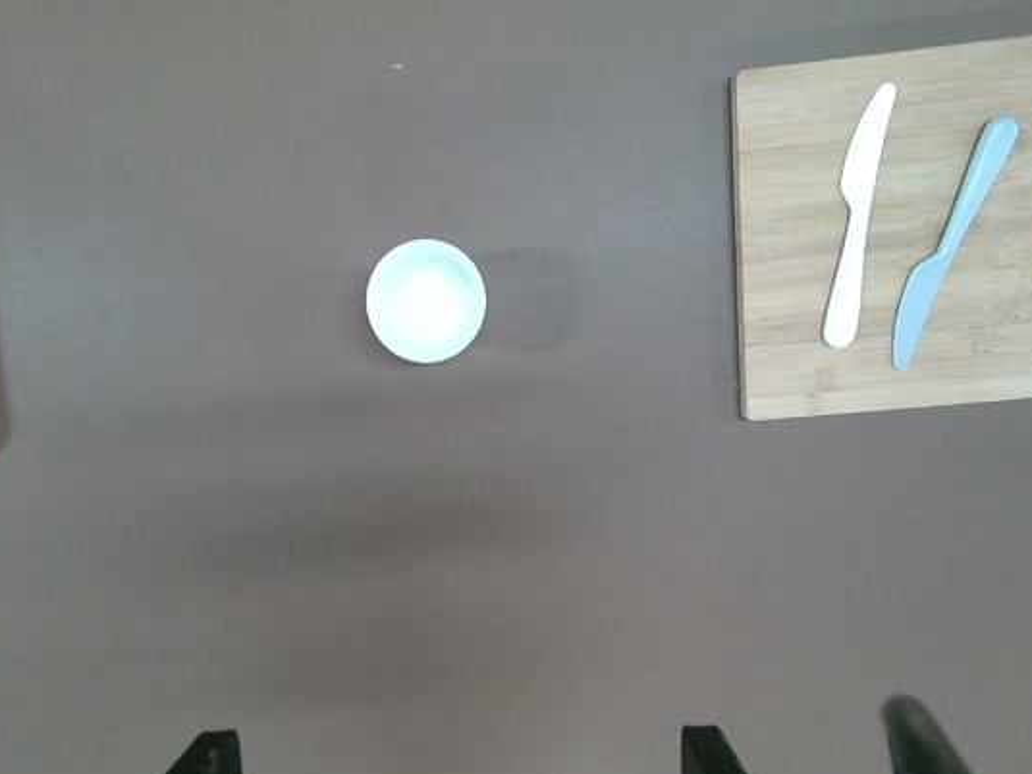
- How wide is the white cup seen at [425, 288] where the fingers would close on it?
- Around 7.5 cm.
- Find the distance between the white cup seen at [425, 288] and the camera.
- Around 48.0 cm.
